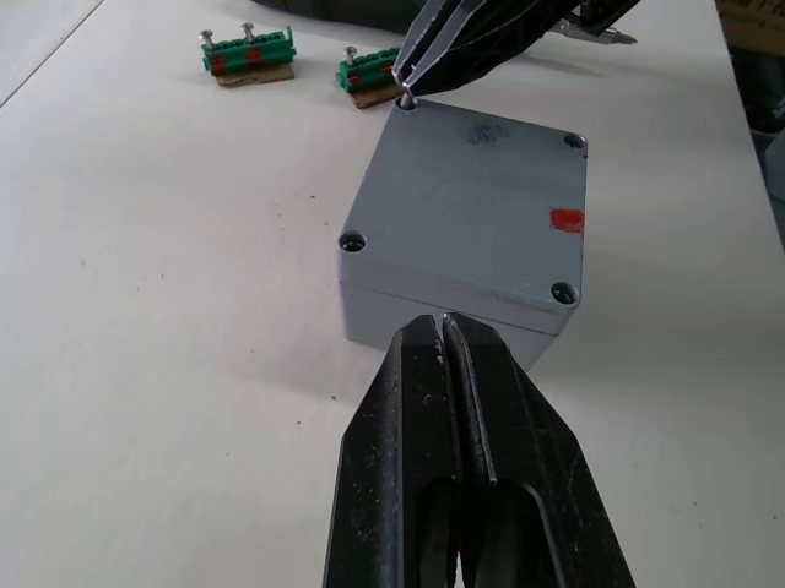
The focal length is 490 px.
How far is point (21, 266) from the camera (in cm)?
19.4
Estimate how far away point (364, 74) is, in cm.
25.2
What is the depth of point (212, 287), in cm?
19.5
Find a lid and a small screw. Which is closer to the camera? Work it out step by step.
Lid: at (474, 207), depth: about 15.1 cm
Small screw: at (405, 103), depth: about 17.3 cm
Depths: 15.1 < 17.3
Closer to the camera: lid
